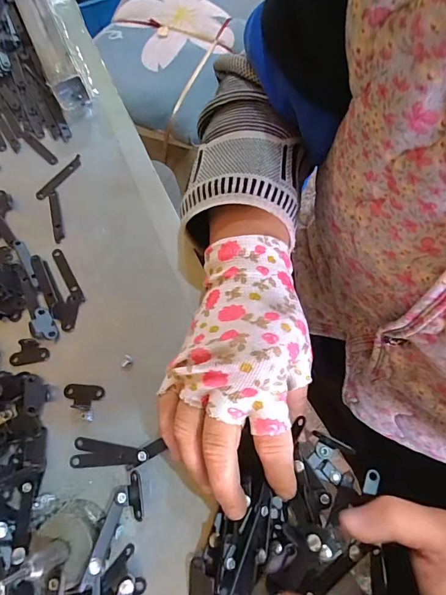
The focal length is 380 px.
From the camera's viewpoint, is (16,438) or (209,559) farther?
(16,438)

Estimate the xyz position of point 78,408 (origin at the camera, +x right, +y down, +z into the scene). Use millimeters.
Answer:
(-101, 78, 267)

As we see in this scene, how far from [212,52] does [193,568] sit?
0.84 metres

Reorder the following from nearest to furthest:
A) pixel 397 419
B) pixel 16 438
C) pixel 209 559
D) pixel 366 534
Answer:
1. pixel 366 534
2. pixel 209 559
3. pixel 16 438
4. pixel 397 419

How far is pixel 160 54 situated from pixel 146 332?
27.39 inches

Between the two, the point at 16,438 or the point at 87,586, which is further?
the point at 16,438

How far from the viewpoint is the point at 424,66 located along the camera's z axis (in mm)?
170

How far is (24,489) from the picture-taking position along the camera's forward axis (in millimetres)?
246

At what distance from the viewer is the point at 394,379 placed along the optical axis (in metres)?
0.29

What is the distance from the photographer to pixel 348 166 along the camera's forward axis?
24.2 cm

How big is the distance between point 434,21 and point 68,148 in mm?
307

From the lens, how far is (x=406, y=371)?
287mm

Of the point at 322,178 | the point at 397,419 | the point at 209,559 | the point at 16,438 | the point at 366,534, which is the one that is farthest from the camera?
the point at 397,419

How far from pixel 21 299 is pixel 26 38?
29.1 centimetres

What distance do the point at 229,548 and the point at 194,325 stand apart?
0.13 m

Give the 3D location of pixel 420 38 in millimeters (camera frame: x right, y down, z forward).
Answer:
(86, -113, 166)

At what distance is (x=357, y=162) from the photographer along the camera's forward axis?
0.761ft

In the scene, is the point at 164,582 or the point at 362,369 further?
the point at 362,369

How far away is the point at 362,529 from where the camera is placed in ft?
0.67

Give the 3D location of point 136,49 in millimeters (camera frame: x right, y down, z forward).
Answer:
(-173, -497, 765)

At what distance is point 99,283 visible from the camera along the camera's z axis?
0.31 meters

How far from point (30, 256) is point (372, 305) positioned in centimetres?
27.6

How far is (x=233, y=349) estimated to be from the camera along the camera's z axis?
0.22m
